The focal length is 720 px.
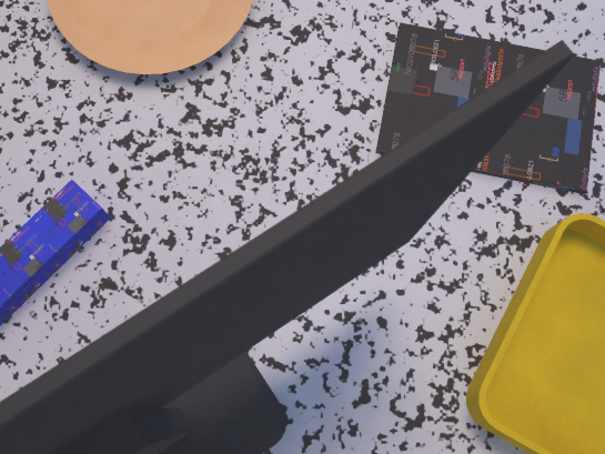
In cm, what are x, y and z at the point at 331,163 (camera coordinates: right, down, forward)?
(3.0, -6.7, 75.7)

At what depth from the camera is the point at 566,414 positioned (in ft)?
2.308

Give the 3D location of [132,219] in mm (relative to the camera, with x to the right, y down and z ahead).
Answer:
(-175, -8, 731)

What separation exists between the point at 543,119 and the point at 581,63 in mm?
80

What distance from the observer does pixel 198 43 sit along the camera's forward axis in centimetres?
76.8

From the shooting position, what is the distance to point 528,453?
69.0 cm

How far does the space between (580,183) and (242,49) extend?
385 millimetres

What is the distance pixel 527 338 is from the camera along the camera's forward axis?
719 millimetres

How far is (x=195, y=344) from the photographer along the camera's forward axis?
368 millimetres

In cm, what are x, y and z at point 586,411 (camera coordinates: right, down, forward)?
(27.5, 17.9, 70.5)

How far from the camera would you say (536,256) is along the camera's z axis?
72.5cm

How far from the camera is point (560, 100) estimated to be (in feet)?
2.550

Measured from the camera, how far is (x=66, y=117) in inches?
29.69

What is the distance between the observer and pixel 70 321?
0.703 metres
